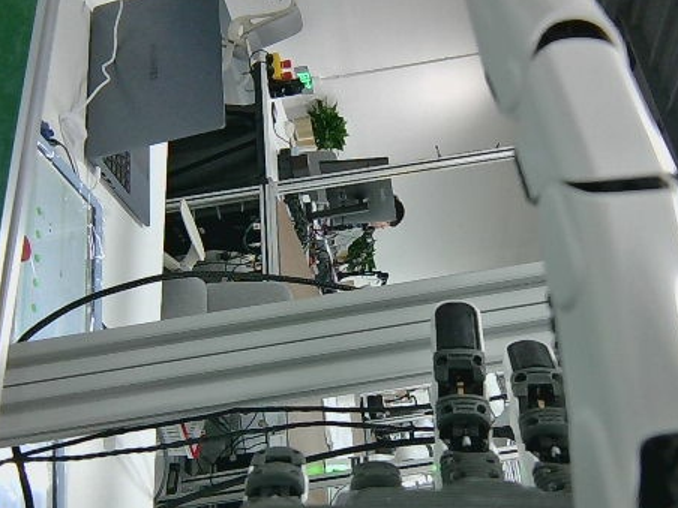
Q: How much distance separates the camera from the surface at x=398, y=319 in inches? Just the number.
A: 17.1
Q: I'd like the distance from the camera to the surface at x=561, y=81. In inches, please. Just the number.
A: 3.3
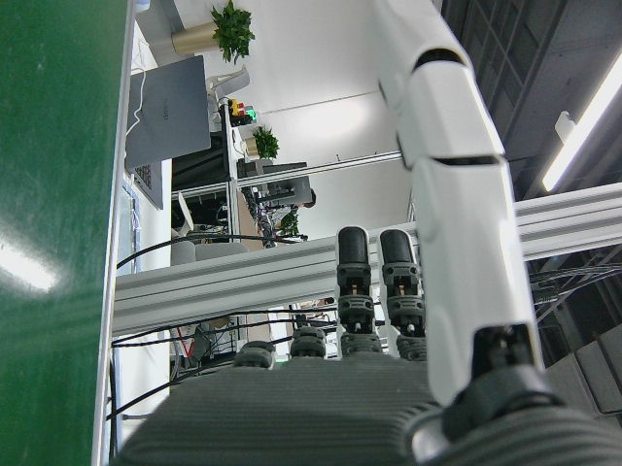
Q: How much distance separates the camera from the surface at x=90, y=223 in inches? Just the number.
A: 13.4
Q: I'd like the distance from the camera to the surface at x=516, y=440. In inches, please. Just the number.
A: 2.4
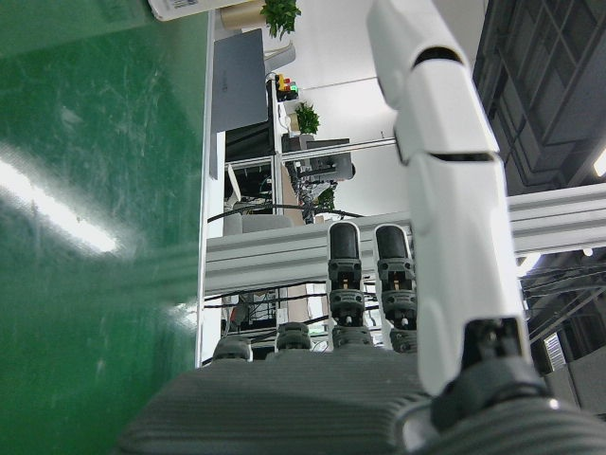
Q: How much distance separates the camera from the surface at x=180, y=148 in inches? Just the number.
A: 13.2
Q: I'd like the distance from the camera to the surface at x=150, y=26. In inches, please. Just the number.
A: 12.2
